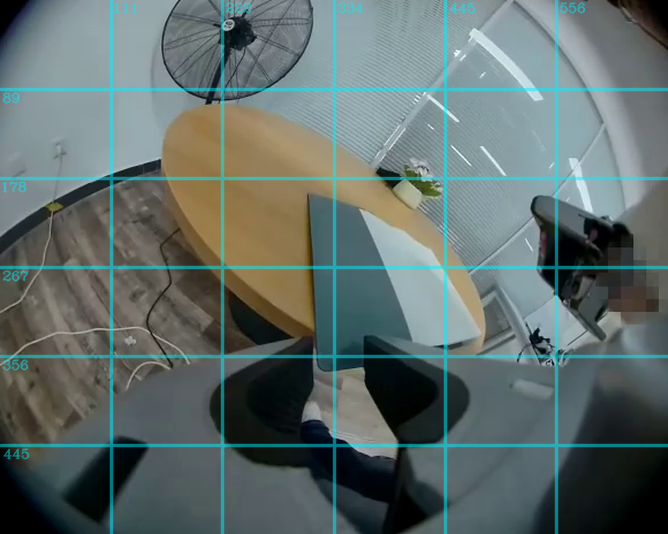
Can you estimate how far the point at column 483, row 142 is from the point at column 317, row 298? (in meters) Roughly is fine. Approximately 1.25m
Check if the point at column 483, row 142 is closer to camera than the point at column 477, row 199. Yes
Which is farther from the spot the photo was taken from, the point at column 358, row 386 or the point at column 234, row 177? The point at column 358, row 386
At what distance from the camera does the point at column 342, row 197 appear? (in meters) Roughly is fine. Approximately 0.29m
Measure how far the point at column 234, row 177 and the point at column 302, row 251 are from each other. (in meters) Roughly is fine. Approximately 0.11m
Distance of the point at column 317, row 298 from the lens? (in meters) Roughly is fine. Approximately 0.12m
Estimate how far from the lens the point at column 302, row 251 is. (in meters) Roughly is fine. Approximately 0.15m
